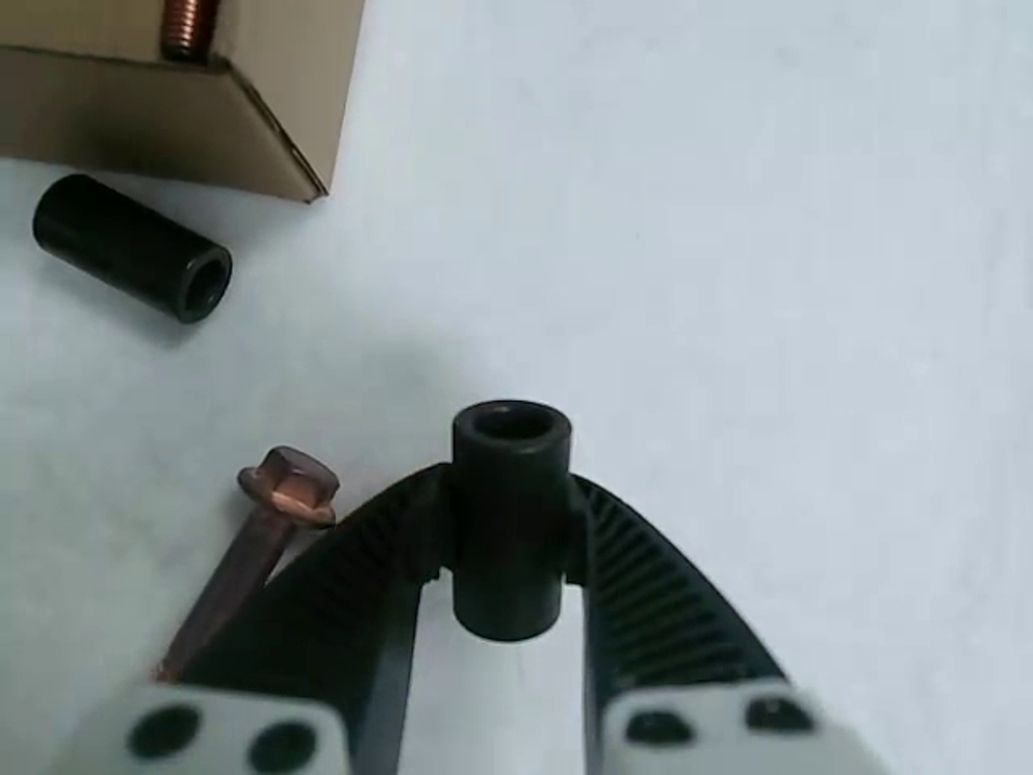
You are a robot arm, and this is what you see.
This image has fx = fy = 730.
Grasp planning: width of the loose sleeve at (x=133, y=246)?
Approximately 0.018 m.
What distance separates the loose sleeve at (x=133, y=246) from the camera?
Approximately 0.149 m.
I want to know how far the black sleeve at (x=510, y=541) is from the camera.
Approximately 0.125 m.
